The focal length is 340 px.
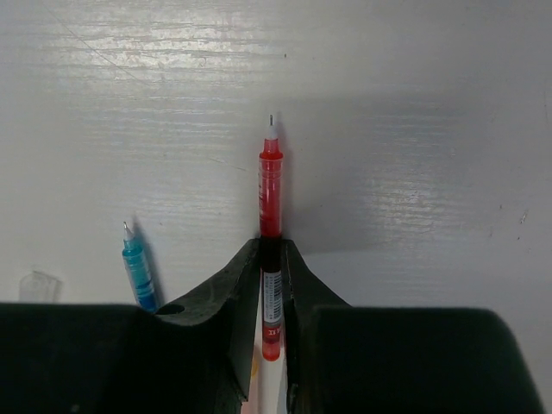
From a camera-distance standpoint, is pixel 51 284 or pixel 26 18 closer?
pixel 26 18

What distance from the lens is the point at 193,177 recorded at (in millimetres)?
136

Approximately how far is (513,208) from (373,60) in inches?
3.23

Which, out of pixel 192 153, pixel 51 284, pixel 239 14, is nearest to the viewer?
pixel 239 14

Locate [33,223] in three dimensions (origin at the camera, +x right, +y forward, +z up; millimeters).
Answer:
(-114, 152, -9)

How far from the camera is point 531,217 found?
0.443 ft

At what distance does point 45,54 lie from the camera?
4.66 inches

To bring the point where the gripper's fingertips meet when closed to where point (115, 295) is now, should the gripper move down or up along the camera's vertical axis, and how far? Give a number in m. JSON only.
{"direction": "down", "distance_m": 0.027}

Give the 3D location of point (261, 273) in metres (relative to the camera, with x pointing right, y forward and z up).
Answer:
(-0.010, 0.149, -0.030)

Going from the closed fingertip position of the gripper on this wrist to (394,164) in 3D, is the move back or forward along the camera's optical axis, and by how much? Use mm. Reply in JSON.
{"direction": "back", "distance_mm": 21}

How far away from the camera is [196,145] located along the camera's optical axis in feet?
0.43

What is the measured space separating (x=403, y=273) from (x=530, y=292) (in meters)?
0.06

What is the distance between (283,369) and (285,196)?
104mm

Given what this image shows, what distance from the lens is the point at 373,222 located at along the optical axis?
0.14 metres

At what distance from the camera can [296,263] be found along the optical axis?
111mm

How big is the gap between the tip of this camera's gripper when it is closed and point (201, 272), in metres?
0.04

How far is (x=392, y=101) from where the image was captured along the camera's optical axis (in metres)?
0.12

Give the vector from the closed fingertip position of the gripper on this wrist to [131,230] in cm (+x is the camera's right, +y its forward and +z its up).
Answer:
(-6.2, 0.1, 0.7)

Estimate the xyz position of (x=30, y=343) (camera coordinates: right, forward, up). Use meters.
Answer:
(-0.024, 0.031, -0.013)

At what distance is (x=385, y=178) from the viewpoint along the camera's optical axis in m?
0.13

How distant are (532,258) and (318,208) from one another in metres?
0.10

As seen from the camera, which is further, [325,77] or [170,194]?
[170,194]

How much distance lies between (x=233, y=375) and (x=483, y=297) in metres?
0.13

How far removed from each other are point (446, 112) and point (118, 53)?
0.382 ft

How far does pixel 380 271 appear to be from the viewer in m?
0.15

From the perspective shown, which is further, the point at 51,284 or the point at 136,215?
the point at 51,284

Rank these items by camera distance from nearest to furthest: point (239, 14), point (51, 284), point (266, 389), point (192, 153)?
point (239, 14) < point (192, 153) < point (51, 284) < point (266, 389)
